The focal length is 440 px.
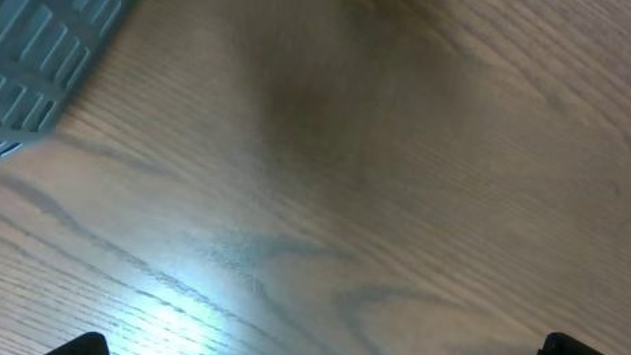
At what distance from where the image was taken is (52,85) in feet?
0.840

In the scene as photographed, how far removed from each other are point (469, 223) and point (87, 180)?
0.958ft

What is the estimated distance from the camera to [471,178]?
35.6cm

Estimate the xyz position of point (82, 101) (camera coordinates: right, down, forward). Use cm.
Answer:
(-16.6, -5.4, 31.8)

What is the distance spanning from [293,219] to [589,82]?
0.277 m

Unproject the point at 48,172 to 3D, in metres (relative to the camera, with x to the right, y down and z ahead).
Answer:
(-0.189, -0.004, 0.313)

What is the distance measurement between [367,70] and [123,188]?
0.667 ft

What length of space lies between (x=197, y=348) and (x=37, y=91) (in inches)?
7.90

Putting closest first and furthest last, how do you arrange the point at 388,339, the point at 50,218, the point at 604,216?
1. the point at 50,218
2. the point at 388,339
3. the point at 604,216

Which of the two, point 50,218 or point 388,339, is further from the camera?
point 388,339

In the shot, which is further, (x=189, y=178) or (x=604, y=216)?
(x=604, y=216)

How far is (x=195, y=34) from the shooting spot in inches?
13.03

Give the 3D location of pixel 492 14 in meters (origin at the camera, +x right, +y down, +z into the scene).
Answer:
(0.145, -0.133, 0.365)

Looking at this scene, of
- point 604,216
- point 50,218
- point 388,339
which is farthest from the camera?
point 604,216

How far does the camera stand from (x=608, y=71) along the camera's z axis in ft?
1.238

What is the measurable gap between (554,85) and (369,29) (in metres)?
0.163

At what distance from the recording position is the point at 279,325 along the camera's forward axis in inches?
12.98

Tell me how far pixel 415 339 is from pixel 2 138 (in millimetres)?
307

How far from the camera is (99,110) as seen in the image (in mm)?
319

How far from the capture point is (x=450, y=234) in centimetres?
35.1

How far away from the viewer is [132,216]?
31.9cm

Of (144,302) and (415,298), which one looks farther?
(415,298)

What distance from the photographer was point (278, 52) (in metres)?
0.339
